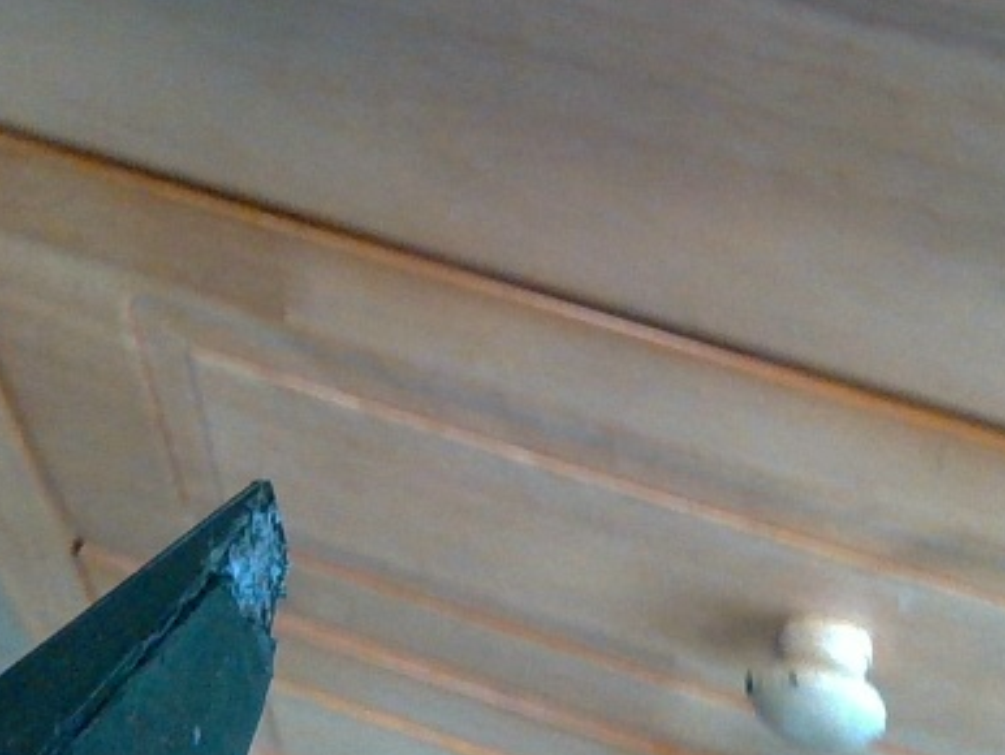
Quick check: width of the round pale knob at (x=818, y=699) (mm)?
About 22mm
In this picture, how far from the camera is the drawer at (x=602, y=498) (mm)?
About 184mm
